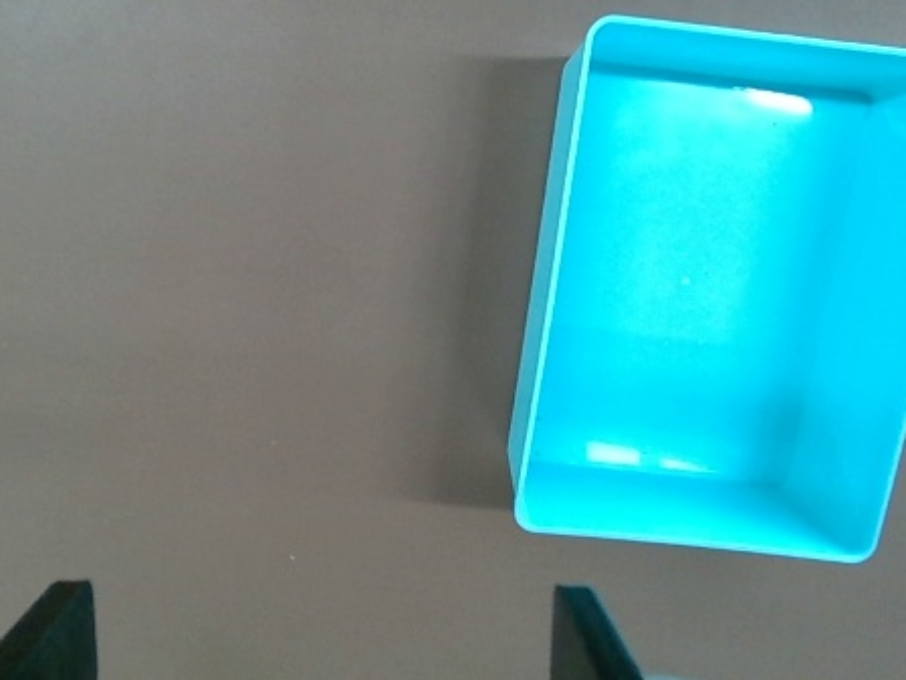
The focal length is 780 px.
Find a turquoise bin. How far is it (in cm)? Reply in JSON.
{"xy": [755, 196], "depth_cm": 55.8}
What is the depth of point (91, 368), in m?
0.59
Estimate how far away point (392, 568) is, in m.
0.62
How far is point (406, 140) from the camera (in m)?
0.56
